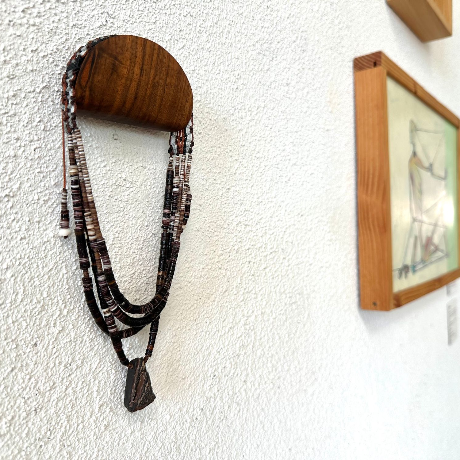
### For a two-finger grasp, how wide is the beaded necklace at (x=99, y=250) in mm? No need to be exact. Digits only.
122

### How long is the hanging bead tassel, measured along its longest visible side in mm? No need to be exact. Digits only.
46

### Looking at the triangular stone pendant at (x=138, y=386), how wide is it in mm? No need to be exact. Digits only.
27

### Distance, the round wooden hanger at (x=133, y=85) to the triangular stone pendant at (x=138, y=386) in mm? No need to be exact. Digits only.
308

